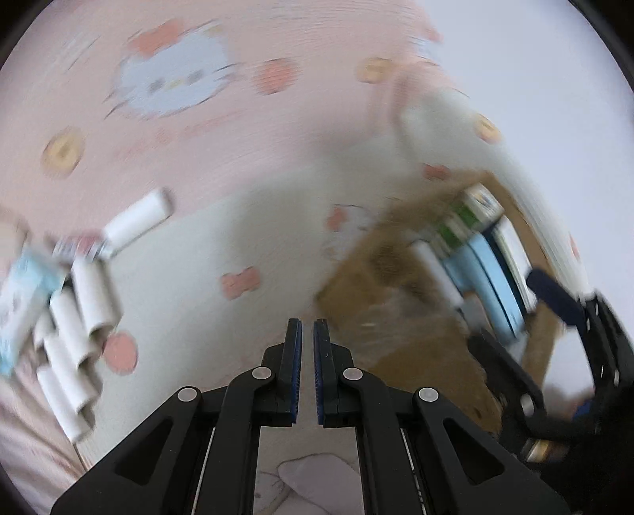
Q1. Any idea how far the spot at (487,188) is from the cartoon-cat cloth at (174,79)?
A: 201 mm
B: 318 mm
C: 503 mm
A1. C

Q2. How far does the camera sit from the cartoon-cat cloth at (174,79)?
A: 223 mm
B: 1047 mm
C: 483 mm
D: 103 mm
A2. A

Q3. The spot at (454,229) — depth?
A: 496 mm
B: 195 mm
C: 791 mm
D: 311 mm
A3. D

